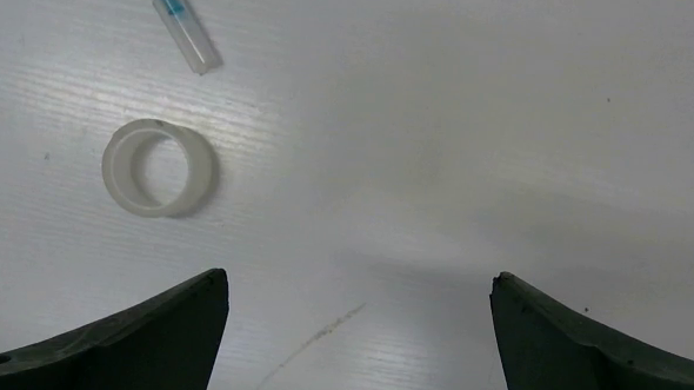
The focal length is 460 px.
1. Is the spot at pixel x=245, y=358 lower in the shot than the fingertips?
yes
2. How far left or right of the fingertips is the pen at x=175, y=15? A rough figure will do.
left by 10 cm
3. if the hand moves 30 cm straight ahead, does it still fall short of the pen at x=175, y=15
no
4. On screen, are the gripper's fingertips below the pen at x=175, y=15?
yes
